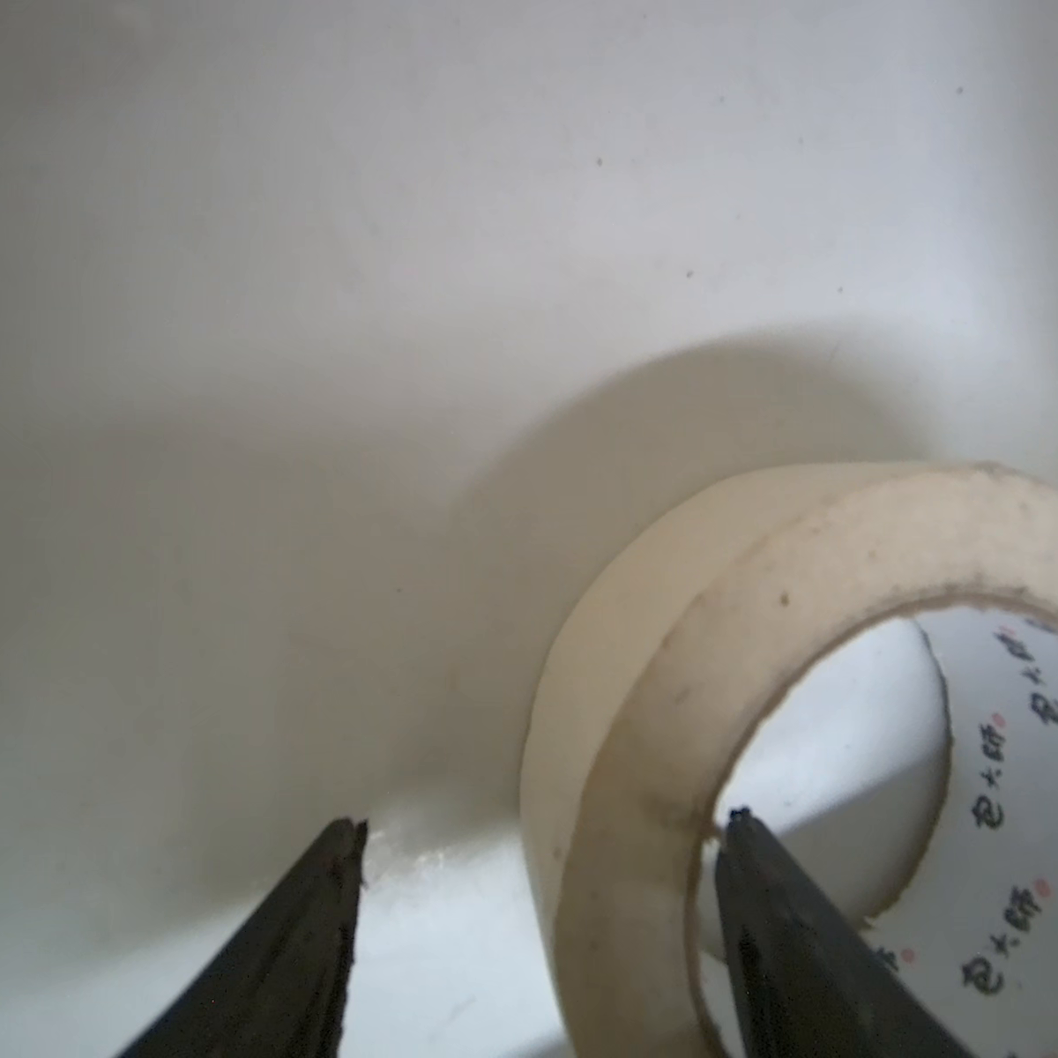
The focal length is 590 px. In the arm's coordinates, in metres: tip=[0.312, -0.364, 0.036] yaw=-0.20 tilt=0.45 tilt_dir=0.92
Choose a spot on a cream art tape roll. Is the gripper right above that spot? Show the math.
Cream art tape roll: at (1044, 927)
Going straight down, the gripper lands at: (553, 855)
Gap right in the image ≈ 0.087 m
Gap up in the image ≈ -0.018 m
Image right, in the arm's axes = (cos(yaw), sin(yaw)) = (cos(-0.20), sin(-0.20)) = (0.980, -0.199)
Image up, in the arm's axes = (-sin(yaw), cos(yaw)) = (0.199, 0.980)
Move = gap right × image right + gap up × image up = 0.087 × (0.980, -0.199) + (-0.018) × (0.199, 0.980) = (0.082, -0.035) m
Target = tip + move = (0.312, -0.364) + (0.082, -0.035) = (0.394, -0.399) m
Length of the move = √(0.082² + (-0.035)²) = 0.089 m
Lined up (within 0.02 m)? 0.089 ≥ 0.02, so no
